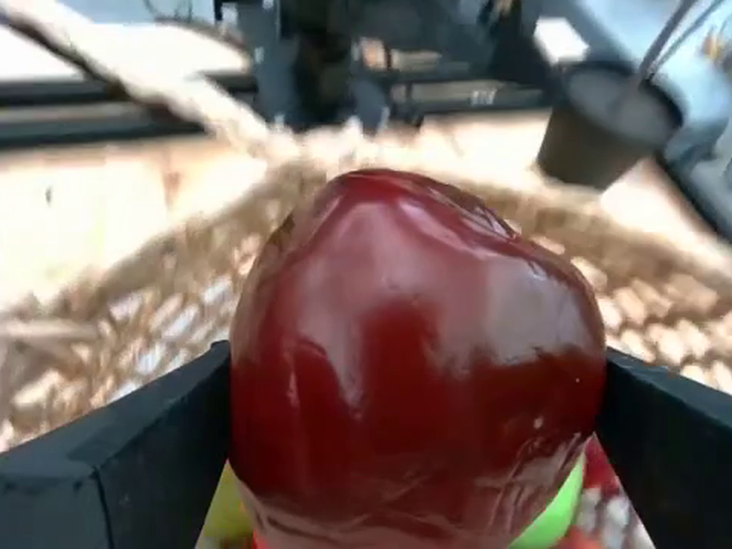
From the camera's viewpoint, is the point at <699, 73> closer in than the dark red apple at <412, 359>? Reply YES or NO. NO
